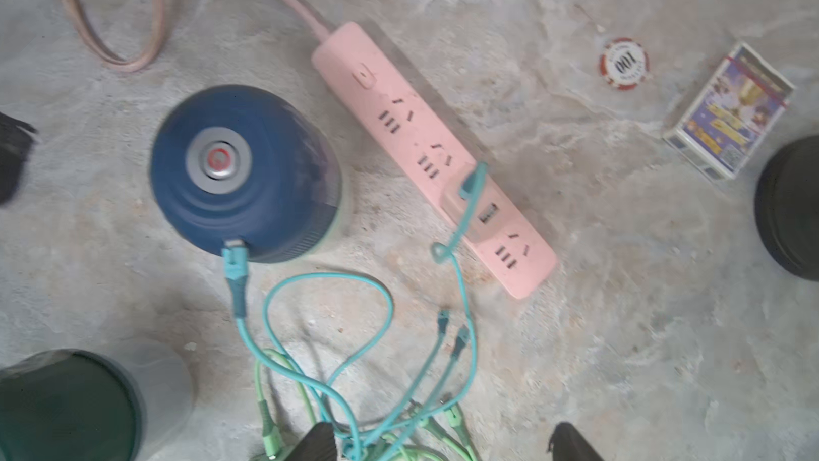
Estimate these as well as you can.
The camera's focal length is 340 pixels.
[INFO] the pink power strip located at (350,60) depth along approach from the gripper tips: 0.221 m
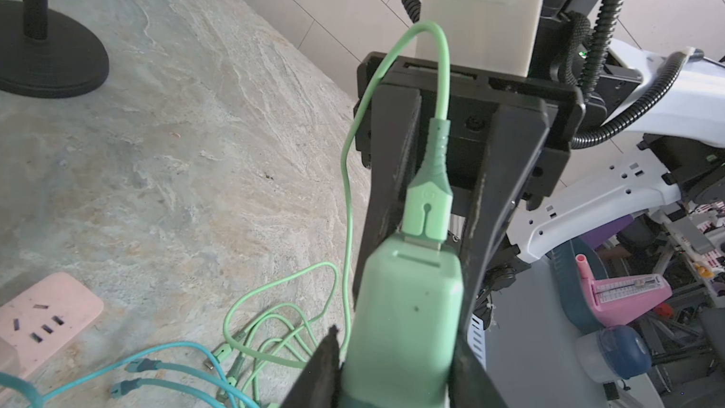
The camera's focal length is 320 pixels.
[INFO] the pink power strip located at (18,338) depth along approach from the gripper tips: 0.083 m
